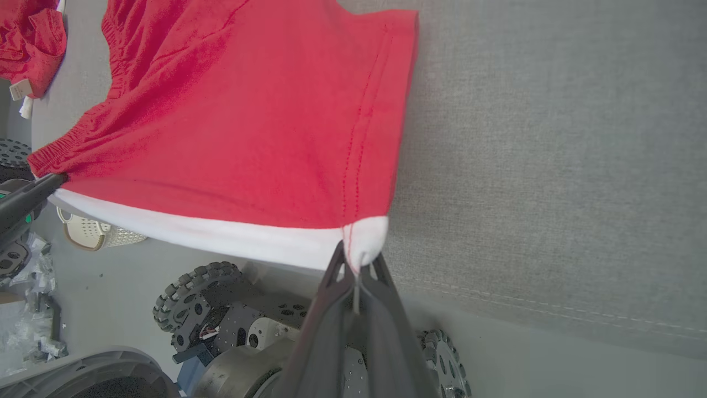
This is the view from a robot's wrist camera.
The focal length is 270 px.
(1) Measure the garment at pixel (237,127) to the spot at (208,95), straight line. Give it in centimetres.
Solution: ~4.5 centimetres
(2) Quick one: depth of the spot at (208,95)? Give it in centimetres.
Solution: ~20.7 centimetres
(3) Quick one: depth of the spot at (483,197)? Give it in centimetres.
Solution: ~15.8 centimetres
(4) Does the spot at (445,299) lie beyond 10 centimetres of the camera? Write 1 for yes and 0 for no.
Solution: 1
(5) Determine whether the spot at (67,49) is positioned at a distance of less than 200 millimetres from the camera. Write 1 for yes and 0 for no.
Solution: 0
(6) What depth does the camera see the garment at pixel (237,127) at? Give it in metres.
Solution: ~0.192 metres
